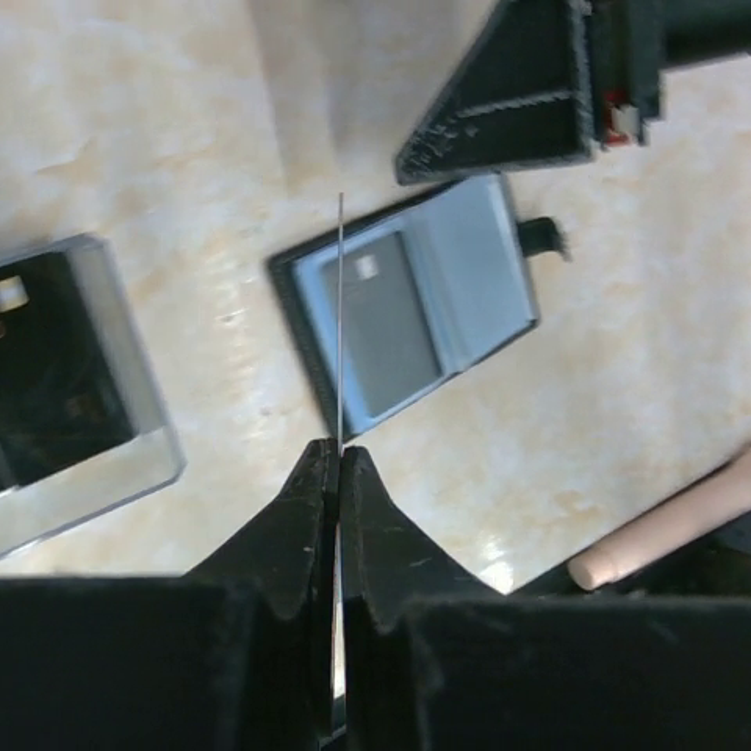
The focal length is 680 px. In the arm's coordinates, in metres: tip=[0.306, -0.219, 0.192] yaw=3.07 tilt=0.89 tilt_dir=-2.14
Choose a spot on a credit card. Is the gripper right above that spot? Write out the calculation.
Credit card: at (387, 321)
Where the gripper would land: (134, 379)
Offset right in the image ≈ 0.128 m
Offset up in the image ≈ 0.024 m
Image right, in the arm's axes = (cos(yaw), sin(yaw)) = (cos(3.07), sin(3.07)) = (-0.997, 0.072)
Image up, in the arm's axes = (-sin(yaw), cos(yaw)) = (-0.072, -0.997)
Move = offset right * image right + offset up * image up = 0.128 * (-0.997, 0.072) + 0.024 * (-0.072, -0.997) = (-0.129, -0.015) m
Target = tip + move = (0.306, -0.219) + (-0.129, -0.015) = (0.177, -0.234) m
Length of the move = sqrt((-0.129)^2 + (-0.015)^2) = 0.130 m
Lined up (within 0.02 m)? 0.130 >= 0.02, so no
